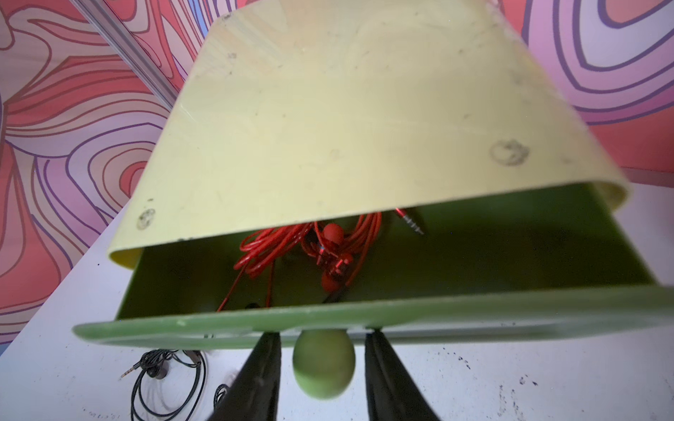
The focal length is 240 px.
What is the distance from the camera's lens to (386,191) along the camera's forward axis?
0.254 ft

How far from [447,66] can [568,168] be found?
5.8 cm

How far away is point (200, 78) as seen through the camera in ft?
0.513

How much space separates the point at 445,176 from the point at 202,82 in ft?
0.526

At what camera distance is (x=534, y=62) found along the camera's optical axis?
3.63 inches

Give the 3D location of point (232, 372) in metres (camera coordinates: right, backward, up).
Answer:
(-0.126, -0.282, -0.180)

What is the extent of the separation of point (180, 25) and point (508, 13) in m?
0.484

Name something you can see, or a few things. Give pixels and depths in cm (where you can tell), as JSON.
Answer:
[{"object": "red earphones", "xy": [322, 251]}, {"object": "knob", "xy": [324, 366], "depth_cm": 8.2}]

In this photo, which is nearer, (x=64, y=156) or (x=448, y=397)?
(x=448, y=397)

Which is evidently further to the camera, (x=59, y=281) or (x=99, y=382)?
(x=59, y=281)

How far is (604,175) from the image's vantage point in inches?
2.57

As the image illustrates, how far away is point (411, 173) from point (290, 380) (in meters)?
0.272

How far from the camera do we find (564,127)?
75 millimetres

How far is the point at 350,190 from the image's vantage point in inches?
3.19

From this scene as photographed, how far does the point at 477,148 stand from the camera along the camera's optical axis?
7.7 cm

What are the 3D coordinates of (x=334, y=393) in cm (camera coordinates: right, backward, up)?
(-0.1, -8.4, -6.0)

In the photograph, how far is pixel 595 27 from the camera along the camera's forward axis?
223mm
